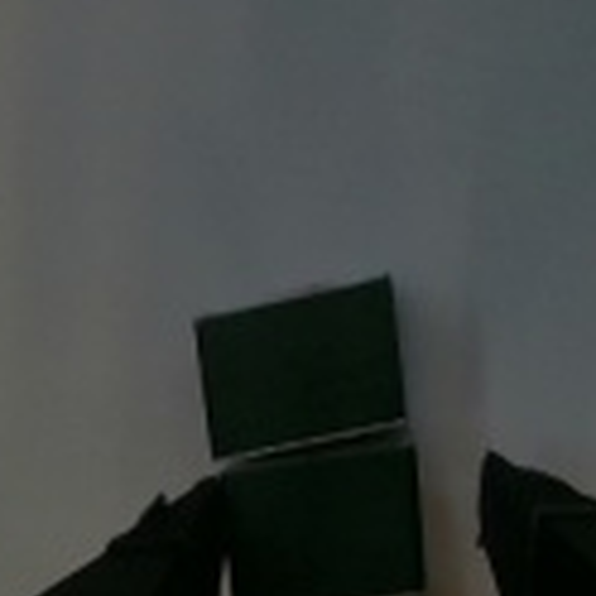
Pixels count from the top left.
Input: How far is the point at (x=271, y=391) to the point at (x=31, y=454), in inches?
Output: 2.9
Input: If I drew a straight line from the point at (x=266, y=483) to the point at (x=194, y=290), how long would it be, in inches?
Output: 2.0
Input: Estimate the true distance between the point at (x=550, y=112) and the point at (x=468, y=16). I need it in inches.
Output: 0.9
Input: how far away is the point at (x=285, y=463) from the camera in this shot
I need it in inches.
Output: 5.4
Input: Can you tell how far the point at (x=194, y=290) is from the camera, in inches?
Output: 6.9
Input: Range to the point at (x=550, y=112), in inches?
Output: 6.5
